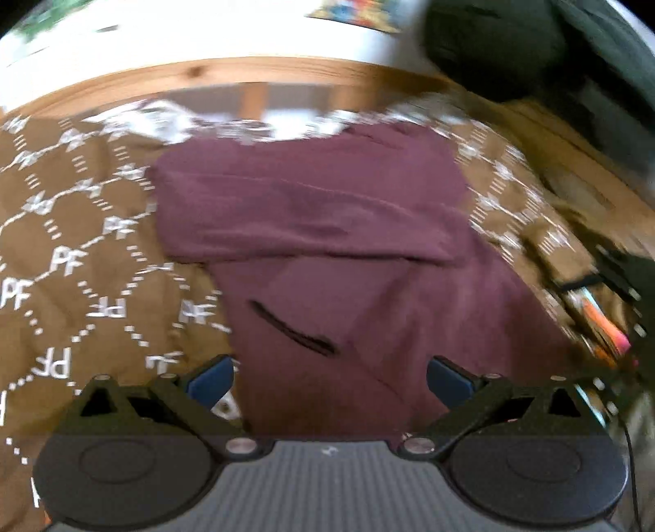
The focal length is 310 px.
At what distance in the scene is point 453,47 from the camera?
0.334m

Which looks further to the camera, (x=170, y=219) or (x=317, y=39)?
(x=317, y=39)

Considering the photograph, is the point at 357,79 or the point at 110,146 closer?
the point at 110,146

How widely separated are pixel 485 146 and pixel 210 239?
47.4cm

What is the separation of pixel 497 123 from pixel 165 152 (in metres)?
0.639

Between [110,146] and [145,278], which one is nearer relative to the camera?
[145,278]

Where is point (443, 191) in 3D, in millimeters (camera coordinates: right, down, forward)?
(176, -141, 432)

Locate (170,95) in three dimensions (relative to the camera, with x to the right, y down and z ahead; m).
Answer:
(-0.275, -0.320, 0.393)

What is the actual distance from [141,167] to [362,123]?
40.1 cm

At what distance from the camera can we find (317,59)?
451mm

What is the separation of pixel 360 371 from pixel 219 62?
20.08 inches

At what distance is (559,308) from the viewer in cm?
31.9

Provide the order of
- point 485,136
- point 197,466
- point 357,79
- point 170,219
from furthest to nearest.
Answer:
point 357,79
point 485,136
point 170,219
point 197,466

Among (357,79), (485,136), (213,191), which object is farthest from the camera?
(357,79)

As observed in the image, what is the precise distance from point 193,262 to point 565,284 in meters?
0.460

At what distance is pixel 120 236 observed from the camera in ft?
0.860

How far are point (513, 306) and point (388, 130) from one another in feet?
1.165

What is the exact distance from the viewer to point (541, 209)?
0.396 metres

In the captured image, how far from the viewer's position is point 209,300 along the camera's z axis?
0.269 metres

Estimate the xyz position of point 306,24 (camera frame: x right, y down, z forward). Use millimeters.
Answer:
(-49, -517, 441)

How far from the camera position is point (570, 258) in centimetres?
34.4

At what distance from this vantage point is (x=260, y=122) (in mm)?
478

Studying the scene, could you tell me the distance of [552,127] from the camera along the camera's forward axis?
1.513ft
